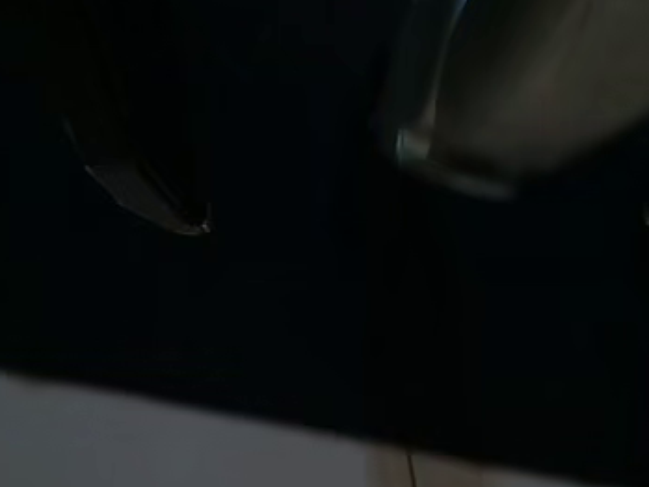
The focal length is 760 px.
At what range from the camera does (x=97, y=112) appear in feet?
0.258

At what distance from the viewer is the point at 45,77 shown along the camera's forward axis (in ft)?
0.243

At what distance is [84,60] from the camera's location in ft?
0.237

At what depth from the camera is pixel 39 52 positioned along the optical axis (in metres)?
0.071

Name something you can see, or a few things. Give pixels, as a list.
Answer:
- dark mat (309, 348)

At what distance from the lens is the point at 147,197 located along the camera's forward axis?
0.093 m

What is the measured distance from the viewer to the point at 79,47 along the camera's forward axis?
0.071 meters
